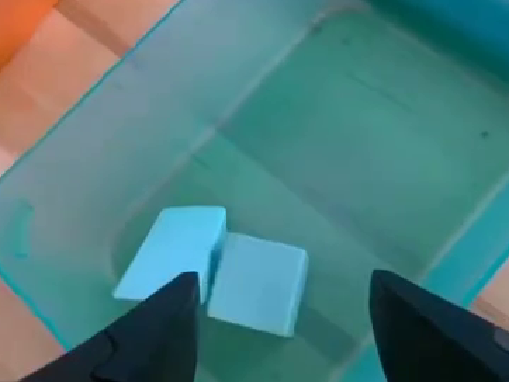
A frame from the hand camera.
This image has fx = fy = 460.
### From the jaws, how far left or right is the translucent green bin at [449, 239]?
It's 7.1 cm right.

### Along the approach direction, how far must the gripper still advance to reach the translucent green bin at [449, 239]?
7.2 cm in the pointing direction.

